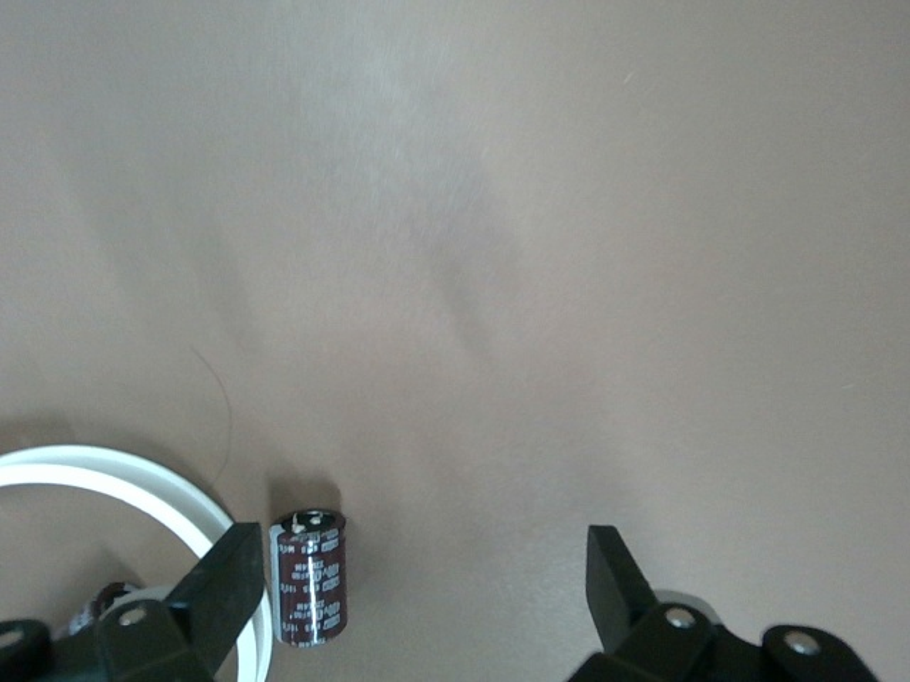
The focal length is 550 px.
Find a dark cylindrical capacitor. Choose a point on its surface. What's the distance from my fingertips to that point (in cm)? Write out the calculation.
Where the fingertips would meet: at (424, 555), depth ≈ 16.4 cm
Dark cylindrical capacitor: at (310, 577), depth ≈ 21.6 cm
Ahead = object depth − fingertip depth = 21.6 − 16.4 = 5.2 cm
Right of the fingertips ≈ -4.8 cm
Down from the fingertips ≈ 2.9 cm
Distance = √(ahead² + right² + down²) = √(5.2² + (-4.8)² + 2.9²) = 7.6 cm
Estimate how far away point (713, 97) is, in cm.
22.6
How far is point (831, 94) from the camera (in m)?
0.227
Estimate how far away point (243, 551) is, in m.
0.138
